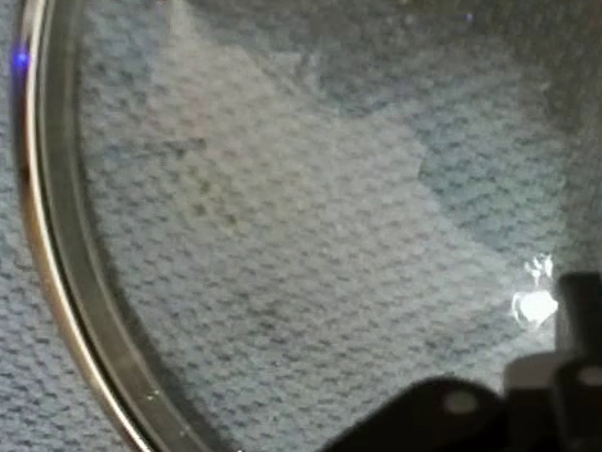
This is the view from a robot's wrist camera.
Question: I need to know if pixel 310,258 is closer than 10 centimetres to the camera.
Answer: No.

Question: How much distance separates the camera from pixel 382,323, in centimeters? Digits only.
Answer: 23.9

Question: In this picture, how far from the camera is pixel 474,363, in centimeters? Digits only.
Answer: 23.8

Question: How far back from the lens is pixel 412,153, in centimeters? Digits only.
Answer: 22.4

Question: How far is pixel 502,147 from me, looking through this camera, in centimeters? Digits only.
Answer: 22.0

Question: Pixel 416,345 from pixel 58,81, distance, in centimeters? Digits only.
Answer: 10.4

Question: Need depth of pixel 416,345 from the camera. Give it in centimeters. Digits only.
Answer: 23.9

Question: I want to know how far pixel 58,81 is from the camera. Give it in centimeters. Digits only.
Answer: 22.4

